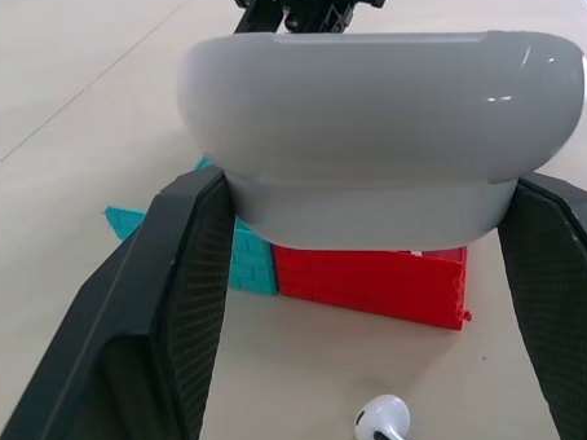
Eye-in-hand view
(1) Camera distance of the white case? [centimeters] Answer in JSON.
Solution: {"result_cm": 7.3}
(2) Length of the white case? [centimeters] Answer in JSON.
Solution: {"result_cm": 5.6}
